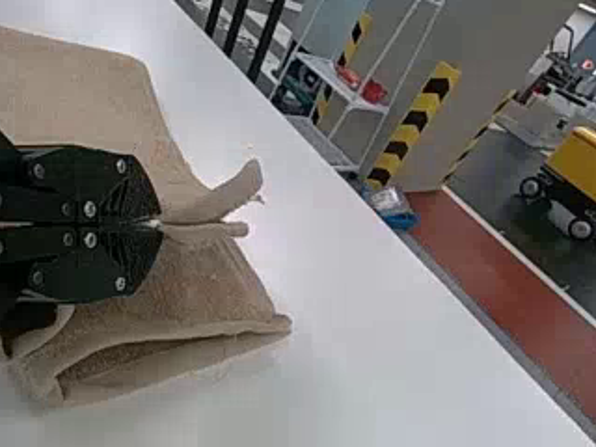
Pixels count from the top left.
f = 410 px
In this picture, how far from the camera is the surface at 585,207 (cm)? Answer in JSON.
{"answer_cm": 341.8}

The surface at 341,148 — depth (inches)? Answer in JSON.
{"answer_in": 98.6}

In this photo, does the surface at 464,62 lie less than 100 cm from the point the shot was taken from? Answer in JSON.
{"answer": false}

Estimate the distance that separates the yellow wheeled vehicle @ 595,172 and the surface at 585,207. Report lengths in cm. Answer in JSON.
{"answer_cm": 33.5}

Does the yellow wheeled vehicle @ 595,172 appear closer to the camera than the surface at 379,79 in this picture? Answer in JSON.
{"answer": false}

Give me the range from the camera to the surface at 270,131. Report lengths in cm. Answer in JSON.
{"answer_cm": 54.8}

